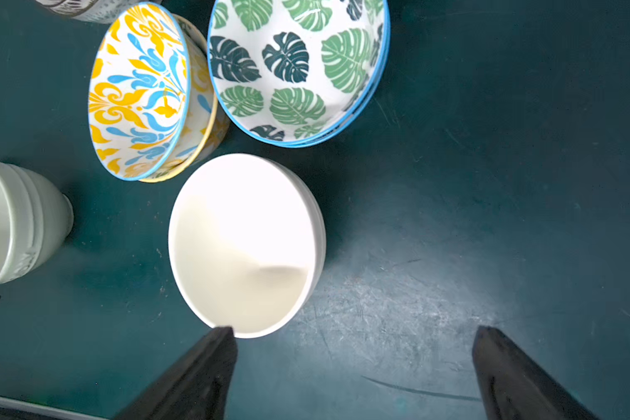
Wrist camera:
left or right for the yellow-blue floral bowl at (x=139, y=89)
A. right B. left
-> B
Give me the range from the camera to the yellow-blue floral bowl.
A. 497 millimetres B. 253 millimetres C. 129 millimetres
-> B
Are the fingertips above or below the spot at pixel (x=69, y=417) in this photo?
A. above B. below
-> A
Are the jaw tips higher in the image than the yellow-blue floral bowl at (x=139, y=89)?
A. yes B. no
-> B
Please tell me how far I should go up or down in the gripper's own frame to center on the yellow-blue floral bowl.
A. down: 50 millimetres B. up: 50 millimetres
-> B
